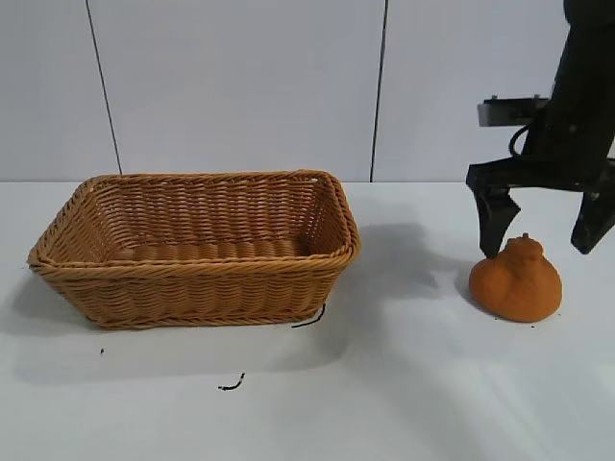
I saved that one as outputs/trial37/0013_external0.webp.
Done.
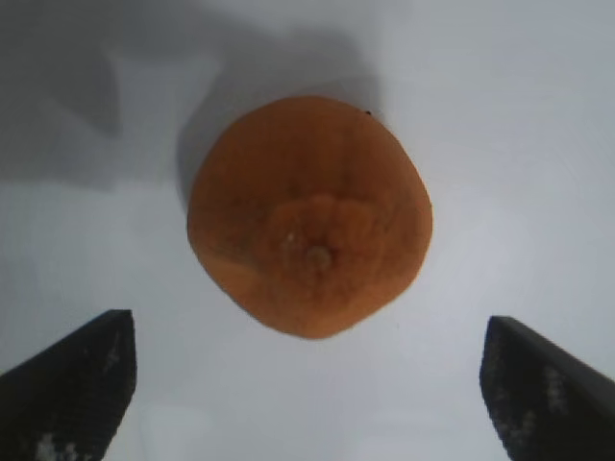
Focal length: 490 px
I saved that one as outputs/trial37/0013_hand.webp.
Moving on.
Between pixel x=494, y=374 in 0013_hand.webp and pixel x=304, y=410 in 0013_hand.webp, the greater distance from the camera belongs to pixel x=304, y=410 in 0013_hand.webp.
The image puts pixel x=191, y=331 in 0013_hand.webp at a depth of 16 cm.
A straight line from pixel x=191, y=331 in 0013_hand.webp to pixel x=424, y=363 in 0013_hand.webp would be 8 cm long.
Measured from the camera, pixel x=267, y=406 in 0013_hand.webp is 17 cm away.
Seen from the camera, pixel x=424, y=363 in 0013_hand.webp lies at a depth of 16 cm.
